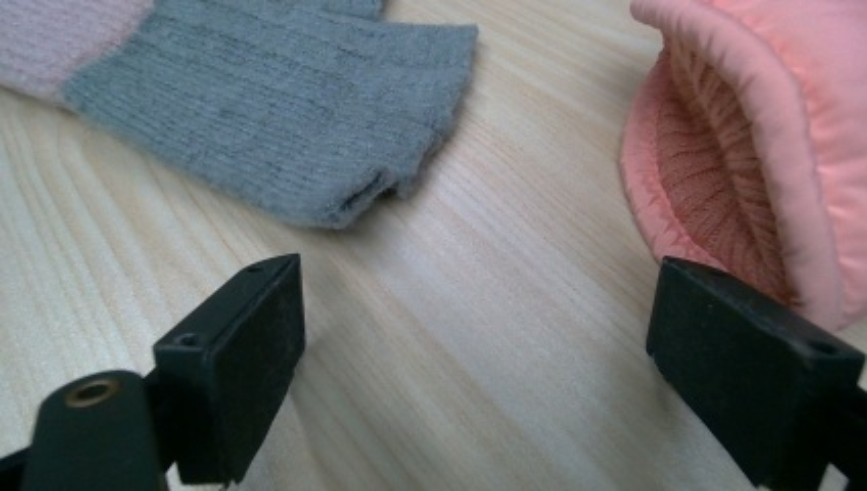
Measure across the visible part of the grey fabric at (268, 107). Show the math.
True size ≈ 11.3 cm
Opposite edges: (74, 76), (443, 135)
Size in pixels = √((443 - 74)² + (135 - 76)²) = 374 px
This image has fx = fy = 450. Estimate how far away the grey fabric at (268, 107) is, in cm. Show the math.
Distance from the camera = focal length × true size / size in pixels = 450 × 11.3 / 374 = 13.6 cm
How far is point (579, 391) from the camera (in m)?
0.098
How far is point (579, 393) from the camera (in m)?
0.097
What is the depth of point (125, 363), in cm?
10.3
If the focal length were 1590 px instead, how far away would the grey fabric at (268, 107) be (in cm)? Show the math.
Distance from the camera = focal length × true size / size in pixels = 1590 × 11.3 / 374 = 48.0 cm
